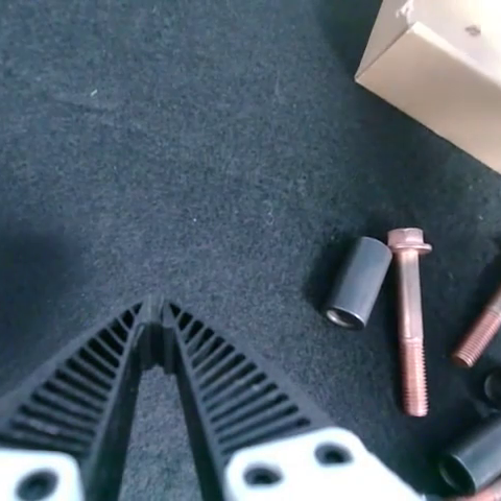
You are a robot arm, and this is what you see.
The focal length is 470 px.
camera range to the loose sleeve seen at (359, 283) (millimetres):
178
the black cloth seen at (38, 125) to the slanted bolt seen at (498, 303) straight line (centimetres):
19
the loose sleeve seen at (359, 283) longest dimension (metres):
0.04
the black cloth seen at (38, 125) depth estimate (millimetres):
168
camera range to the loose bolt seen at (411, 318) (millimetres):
184
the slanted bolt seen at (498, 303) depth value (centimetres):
20
